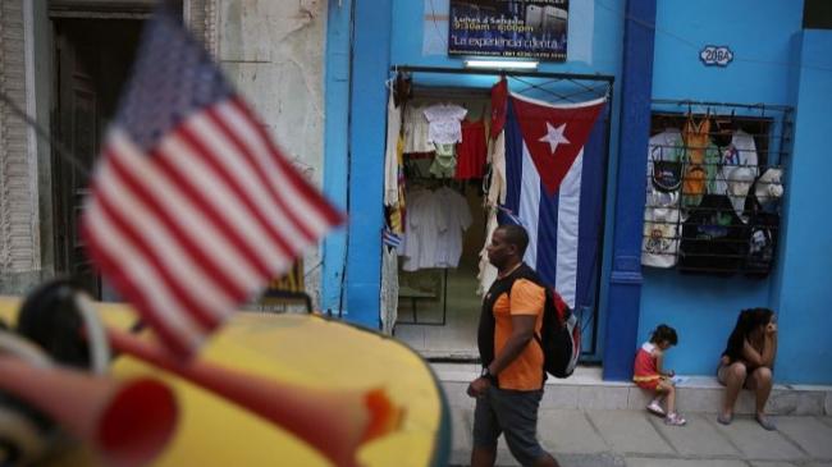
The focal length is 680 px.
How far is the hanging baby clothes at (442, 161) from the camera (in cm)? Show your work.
Endpoints: (442, 144), (442, 178)
Actual size: about 31.4 cm
Size in the image = 178 - 144 = 34 px
Distance = focal length * actual size / size in the image = 680 * 31.4 / 34 = 628.0 cm
